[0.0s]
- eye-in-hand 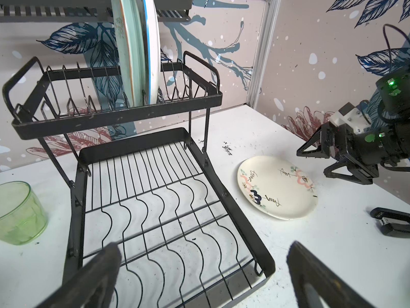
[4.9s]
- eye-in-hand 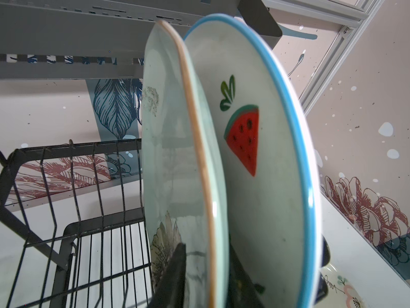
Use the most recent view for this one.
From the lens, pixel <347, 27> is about 465 millimeters away.
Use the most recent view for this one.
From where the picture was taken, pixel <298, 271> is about 61 millimeters away.
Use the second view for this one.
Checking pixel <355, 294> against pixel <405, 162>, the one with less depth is pixel <355, 294>.
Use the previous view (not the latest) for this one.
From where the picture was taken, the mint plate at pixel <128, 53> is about 195 millimeters away.
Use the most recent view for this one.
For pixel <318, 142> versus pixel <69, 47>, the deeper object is pixel <318, 142>.
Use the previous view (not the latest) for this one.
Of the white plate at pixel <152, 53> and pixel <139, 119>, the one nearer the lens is the white plate at pixel <152, 53>.
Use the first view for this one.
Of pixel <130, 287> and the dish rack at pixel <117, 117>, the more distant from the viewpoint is pixel <130, 287>.
